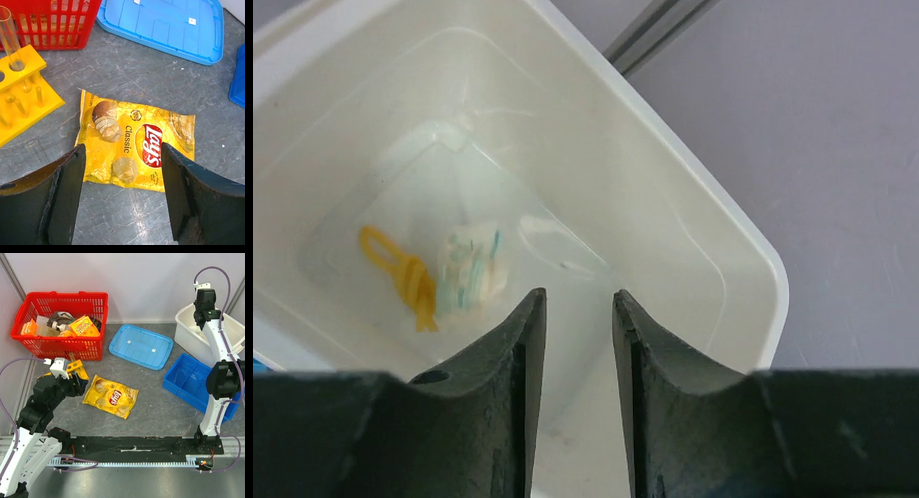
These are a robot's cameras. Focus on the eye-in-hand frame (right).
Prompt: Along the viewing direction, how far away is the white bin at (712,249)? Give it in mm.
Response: about 329 mm

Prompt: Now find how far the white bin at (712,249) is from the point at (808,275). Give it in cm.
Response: about 7.7 cm

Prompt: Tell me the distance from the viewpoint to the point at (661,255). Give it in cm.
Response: about 37.4 cm

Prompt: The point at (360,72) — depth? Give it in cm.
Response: about 21.4 cm

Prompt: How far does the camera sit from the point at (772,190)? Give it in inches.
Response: about 13.1 in

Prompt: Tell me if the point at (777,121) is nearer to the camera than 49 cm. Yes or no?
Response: yes

